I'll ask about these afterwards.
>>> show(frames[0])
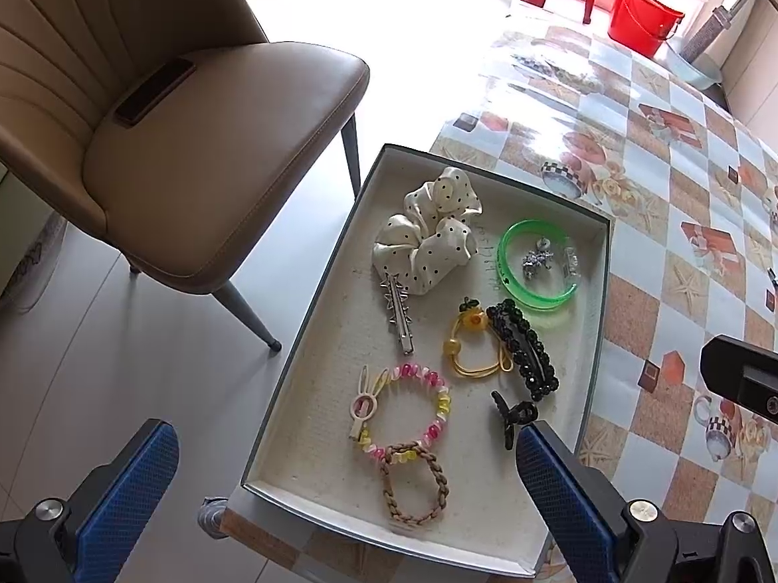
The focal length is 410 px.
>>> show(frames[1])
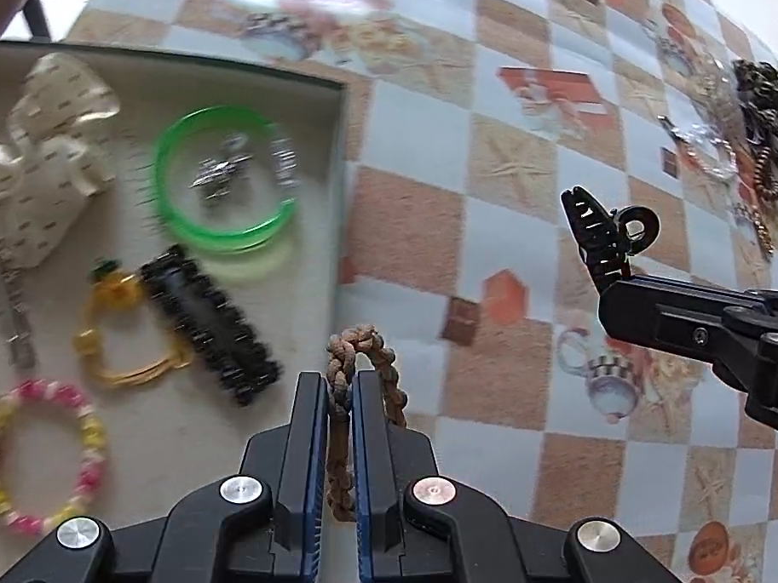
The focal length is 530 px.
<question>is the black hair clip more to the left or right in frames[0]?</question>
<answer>Right</answer>
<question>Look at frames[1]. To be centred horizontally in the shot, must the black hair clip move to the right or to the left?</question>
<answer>Right</answer>
